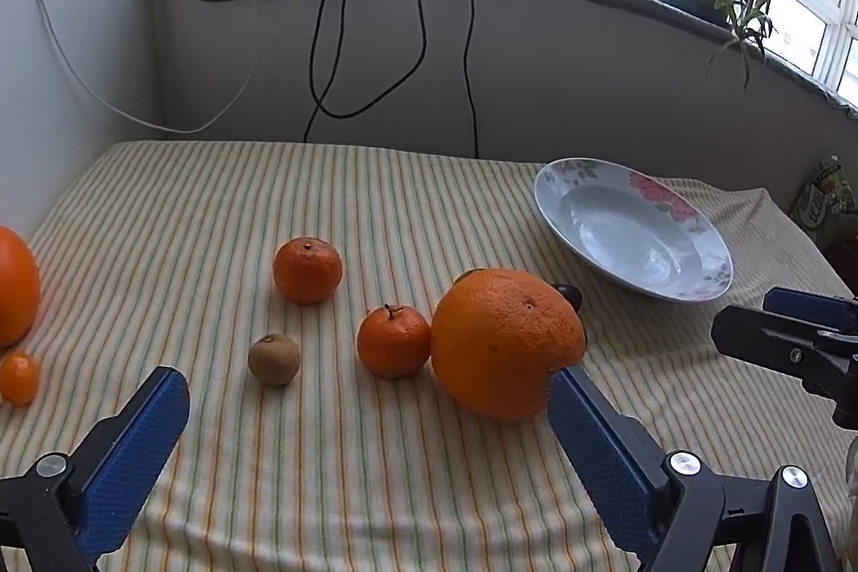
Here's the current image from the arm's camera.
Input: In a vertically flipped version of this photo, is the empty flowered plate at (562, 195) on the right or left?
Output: Right.
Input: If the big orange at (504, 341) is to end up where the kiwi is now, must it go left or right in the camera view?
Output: Left.
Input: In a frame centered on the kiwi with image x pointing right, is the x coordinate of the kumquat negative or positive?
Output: Negative.
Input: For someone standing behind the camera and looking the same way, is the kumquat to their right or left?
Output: Left.
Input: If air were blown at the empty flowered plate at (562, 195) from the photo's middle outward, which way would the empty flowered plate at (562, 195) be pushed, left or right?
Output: Right.
